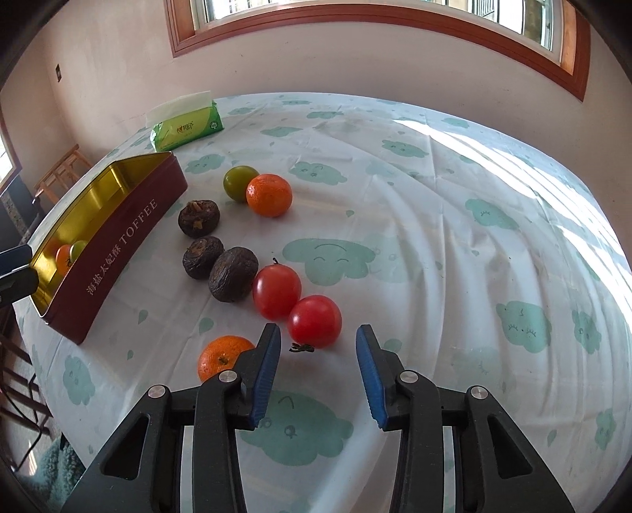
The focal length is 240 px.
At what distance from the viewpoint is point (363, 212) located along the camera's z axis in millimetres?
211

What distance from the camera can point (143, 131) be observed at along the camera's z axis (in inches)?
19.72

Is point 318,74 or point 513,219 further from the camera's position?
point 318,74

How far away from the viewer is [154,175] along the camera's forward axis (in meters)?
0.204

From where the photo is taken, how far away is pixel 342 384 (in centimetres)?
12.9

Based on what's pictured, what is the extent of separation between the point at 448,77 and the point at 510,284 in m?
0.679

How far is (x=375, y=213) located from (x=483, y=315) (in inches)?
4.97

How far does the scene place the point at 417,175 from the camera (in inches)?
9.78

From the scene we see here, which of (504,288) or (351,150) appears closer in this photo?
(504,288)

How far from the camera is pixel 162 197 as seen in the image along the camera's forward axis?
0.732 ft

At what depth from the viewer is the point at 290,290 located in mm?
141

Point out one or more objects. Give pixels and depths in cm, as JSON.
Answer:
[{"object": "table", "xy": [435, 197], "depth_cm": 22.1}]

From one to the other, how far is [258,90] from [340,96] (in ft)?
1.475

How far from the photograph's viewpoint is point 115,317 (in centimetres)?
15.8

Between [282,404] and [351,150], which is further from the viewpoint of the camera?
[351,150]

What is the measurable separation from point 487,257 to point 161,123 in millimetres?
513

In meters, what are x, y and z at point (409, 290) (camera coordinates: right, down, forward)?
(0.065, 0.016, 0.162)

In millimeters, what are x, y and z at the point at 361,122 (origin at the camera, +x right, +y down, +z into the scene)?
(74, -241, 349)
